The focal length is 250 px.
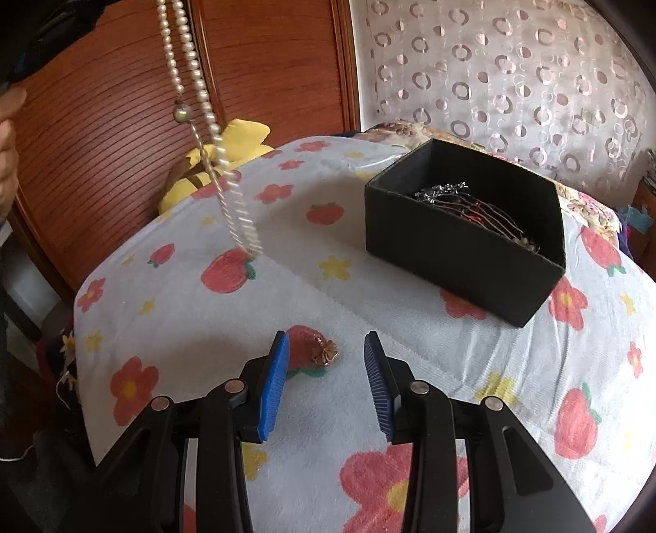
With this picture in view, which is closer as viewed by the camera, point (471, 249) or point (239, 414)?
point (239, 414)

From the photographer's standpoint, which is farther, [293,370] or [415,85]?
[415,85]

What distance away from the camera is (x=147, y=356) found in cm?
14.4

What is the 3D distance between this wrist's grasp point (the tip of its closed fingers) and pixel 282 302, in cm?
5.1

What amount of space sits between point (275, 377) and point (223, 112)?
87.6 cm

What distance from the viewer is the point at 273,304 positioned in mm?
165

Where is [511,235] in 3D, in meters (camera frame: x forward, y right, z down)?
(0.148, 0.136, -0.030)

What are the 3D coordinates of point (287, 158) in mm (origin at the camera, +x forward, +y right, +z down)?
(345, -58, -177)

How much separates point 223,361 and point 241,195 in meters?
0.207

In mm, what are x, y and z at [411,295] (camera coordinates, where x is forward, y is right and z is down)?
(156, 54, 12)

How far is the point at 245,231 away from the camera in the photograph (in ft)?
0.735

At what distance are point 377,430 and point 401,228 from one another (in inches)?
4.50

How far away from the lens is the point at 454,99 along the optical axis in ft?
4.468

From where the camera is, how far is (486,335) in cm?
12.8

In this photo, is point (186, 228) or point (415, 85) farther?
point (415, 85)

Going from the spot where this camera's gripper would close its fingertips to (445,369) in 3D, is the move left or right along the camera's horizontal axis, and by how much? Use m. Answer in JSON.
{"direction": "right", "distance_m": 0.063}

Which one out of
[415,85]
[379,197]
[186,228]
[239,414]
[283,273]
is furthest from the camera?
[415,85]

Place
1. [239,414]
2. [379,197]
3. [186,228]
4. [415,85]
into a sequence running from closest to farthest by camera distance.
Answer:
[239,414] → [379,197] → [186,228] → [415,85]

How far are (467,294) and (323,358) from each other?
9.7cm

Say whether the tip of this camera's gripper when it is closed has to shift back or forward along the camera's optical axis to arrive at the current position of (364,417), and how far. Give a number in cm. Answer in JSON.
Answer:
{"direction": "back", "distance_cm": 1.9}

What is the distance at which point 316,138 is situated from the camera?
0.395 metres

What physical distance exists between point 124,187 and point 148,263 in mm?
588

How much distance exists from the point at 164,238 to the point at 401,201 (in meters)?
0.252

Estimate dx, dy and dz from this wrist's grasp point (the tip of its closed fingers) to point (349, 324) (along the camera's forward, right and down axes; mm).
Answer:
(18, 13, -8)

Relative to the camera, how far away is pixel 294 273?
0.182 metres

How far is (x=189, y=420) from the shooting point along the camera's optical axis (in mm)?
61

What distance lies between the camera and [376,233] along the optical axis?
166mm
